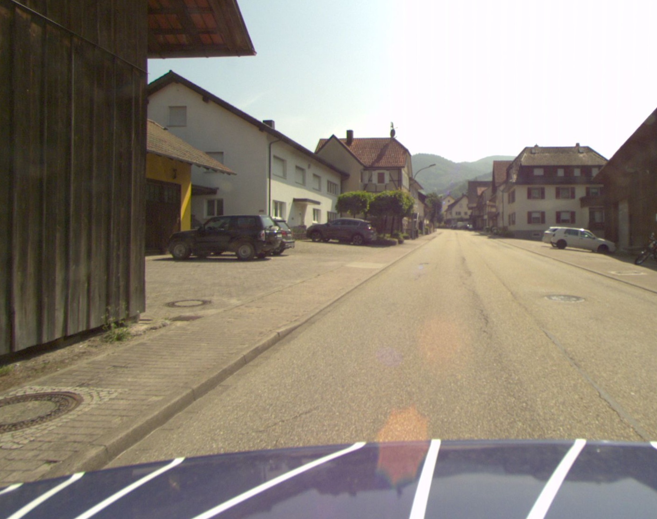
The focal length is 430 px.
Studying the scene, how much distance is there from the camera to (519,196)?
47959 millimetres

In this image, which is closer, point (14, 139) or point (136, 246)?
point (14, 139)

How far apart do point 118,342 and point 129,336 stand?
42cm

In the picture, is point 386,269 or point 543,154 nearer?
point 386,269

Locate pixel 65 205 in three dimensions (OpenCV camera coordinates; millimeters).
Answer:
(-2773, -639, 5641)

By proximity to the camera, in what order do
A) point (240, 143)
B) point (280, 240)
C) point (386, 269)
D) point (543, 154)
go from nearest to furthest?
point (386, 269)
point (280, 240)
point (240, 143)
point (543, 154)

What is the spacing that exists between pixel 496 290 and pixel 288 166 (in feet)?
75.6

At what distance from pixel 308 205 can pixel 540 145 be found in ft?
116

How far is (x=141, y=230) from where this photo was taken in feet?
22.6

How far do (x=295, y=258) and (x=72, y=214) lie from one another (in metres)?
15.2

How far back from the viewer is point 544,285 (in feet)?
34.2

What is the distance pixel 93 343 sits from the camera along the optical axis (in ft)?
21.1

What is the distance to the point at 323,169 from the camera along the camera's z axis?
38144 mm

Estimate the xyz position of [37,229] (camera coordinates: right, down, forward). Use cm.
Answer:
(-286, -35, 537)

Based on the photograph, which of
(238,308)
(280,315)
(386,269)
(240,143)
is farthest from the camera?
(240,143)

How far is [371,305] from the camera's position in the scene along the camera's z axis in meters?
9.12

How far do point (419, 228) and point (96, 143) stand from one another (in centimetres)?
4304

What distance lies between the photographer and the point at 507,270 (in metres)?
14.0

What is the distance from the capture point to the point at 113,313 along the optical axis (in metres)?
6.39

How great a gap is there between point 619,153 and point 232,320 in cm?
2786

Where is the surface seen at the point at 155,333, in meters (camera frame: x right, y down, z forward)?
(-2.27, 1.01, 6.99)

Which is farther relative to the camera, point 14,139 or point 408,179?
point 408,179

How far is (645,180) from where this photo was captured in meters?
21.7
